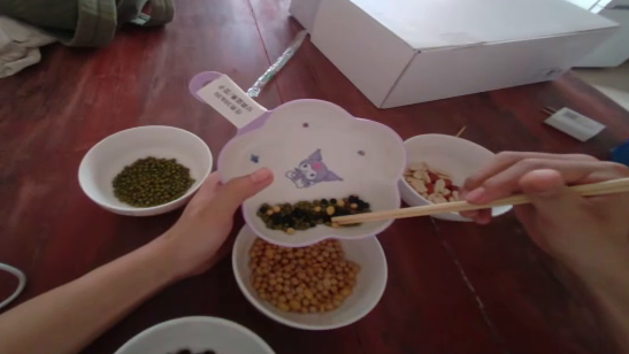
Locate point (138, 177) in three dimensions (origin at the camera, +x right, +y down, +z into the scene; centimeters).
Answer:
(-17.8, 0.3, 35.9)

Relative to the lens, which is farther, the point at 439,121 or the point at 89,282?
the point at 439,121

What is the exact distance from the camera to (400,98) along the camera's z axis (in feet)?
1.611

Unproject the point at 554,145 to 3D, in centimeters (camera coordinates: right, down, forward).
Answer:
(30.8, -6.0, 52.8)

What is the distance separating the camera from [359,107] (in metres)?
0.505

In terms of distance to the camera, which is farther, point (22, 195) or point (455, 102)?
point (455, 102)

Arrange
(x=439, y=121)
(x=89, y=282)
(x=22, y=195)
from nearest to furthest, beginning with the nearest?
1. (x=89, y=282)
2. (x=22, y=195)
3. (x=439, y=121)

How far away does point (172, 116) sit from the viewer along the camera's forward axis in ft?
1.410

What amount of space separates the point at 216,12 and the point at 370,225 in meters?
0.574

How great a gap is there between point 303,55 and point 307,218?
0.381 m

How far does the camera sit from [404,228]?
1.320ft

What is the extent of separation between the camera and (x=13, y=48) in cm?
40.1

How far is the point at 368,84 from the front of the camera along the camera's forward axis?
49.6 centimetres

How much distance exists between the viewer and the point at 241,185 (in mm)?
257

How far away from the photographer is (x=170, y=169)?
371mm

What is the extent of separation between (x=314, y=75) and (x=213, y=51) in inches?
6.59

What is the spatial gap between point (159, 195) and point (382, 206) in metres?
0.207

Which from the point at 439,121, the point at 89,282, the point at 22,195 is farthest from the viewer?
the point at 439,121

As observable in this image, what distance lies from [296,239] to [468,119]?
14.17 inches

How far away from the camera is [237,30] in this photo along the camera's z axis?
0.567 m

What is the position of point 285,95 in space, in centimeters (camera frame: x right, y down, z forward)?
(-3.9, -14.9, 48.8)

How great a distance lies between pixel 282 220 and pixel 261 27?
482 mm
